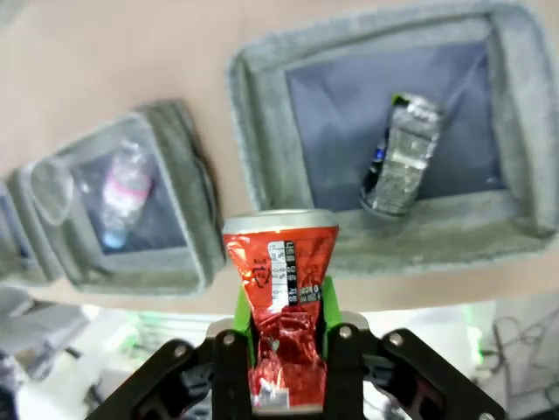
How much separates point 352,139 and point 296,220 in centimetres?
22.1

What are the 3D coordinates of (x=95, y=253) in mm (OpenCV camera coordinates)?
(-312, 63, 484)

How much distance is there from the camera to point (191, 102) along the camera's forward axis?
349mm

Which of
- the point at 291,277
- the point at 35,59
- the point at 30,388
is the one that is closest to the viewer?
the point at 291,277

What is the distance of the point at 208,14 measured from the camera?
0.993ft

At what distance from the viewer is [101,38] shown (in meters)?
0.342

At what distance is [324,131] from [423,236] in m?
0.147

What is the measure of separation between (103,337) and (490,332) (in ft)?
2.954

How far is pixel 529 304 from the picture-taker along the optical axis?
103.9 cm

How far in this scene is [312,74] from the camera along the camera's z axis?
29.5cm

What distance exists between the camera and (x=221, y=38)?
1.020 feet

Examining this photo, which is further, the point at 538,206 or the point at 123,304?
the point at 123,304

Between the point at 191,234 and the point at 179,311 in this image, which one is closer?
the point at 191,234

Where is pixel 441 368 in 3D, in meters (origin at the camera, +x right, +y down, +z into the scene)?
(0.051, 0.047, 0.083)

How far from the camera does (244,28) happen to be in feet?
0.987

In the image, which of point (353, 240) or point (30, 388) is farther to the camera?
point (30, 388)

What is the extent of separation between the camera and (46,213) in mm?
402

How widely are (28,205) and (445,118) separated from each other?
629 millimetres

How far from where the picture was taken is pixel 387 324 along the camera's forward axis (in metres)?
0.542

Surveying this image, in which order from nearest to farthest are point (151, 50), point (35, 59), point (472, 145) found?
point (472, 145)
point (151, 50)
point (35, 59)

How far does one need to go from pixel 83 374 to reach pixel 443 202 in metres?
0.818

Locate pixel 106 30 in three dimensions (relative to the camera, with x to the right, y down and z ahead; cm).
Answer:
(-23.3, -25.1, 33.6)

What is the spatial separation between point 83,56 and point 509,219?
0.578 m
